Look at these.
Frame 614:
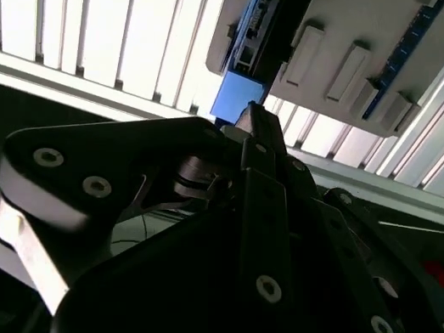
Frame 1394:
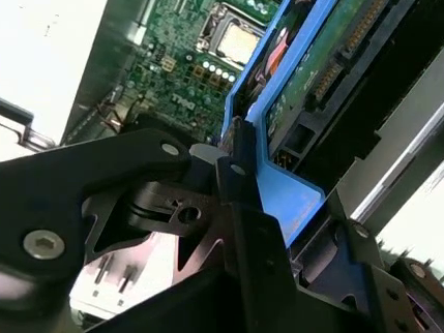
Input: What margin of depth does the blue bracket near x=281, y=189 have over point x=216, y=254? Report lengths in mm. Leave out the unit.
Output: 41
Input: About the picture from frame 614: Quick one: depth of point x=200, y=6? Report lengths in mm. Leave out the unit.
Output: 293
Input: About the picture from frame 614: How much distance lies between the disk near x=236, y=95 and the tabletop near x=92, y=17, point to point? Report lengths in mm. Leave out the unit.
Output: 211
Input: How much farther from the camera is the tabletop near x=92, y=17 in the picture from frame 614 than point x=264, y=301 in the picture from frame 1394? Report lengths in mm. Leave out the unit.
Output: 231
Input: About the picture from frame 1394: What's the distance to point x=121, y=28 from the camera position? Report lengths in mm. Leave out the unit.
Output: 360
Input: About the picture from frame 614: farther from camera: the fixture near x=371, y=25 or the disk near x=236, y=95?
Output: fixture
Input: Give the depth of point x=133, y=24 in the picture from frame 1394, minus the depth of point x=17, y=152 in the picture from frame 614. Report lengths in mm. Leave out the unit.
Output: 332
